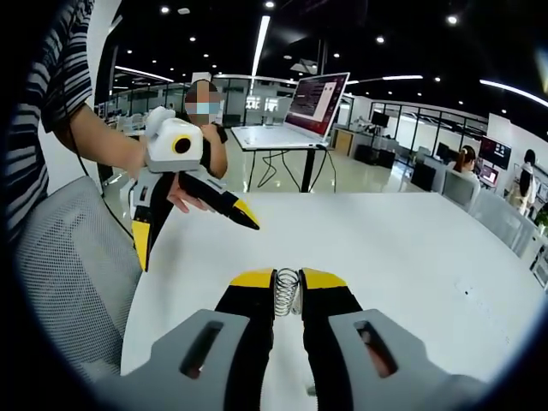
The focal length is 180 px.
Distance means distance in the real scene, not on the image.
As the crow flies, the spot at pixel (368,300) to the spot at pixel (372,78) is 228in.
From the lens, the spot at pixel (272,102) is about 191in away.
Looking at the spot at pixel (415,215) and the spot at pixel (372,312), what sits nearer the lens is the spot at pixel (372,312).
The spot at pixel (415,215) and the spot at pixel (272,102) sit about 205in from each other.
In terms of distance to the camera, between the spot at pixel (398,277) and the spot at pixel (288,142) the larger belongs to the spot at pixel (288,142).
Measured from the camera, the spot at pixel (372,78) is 157in away.
